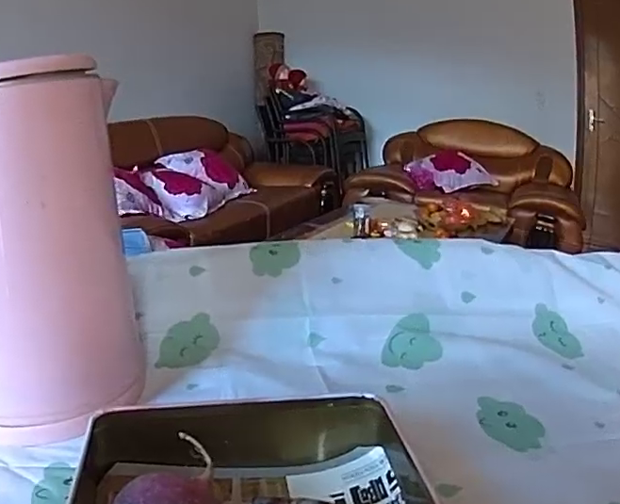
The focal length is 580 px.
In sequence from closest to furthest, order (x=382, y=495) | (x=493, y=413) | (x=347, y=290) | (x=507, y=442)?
(x=382, y=495) < (x=507, y=442) < (x=493, y=413) < (x=347, y=290)

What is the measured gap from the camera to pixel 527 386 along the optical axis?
1.299ft

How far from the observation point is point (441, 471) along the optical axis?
299 mm

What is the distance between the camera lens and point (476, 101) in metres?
4.255

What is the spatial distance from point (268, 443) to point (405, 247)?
0.906ft

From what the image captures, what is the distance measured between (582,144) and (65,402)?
4462mm

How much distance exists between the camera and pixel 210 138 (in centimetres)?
366.6

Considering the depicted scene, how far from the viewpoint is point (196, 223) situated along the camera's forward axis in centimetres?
260.7

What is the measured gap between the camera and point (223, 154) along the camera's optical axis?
368.9cm

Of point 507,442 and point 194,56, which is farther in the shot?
point 194,56

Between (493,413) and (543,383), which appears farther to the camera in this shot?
(543,383)

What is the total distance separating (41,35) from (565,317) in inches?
119.02

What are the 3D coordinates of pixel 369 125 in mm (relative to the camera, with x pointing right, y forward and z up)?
(508, 4612, 1026)

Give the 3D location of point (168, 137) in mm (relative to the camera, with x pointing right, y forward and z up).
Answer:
(-813, 3320, 699)

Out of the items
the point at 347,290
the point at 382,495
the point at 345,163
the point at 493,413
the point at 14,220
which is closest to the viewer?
the point at 382,495

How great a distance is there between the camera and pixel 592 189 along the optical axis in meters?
4.079

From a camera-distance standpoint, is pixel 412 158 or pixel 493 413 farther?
pixel 412 158

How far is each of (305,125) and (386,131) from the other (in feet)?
2.413

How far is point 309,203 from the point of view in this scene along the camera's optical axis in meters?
3.444

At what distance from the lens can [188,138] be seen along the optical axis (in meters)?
3.483

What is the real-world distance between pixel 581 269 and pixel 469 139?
11.814 ft

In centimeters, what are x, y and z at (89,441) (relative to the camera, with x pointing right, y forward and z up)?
(-10.0, 24.1, -8.7)

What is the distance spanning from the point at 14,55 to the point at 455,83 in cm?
312.5
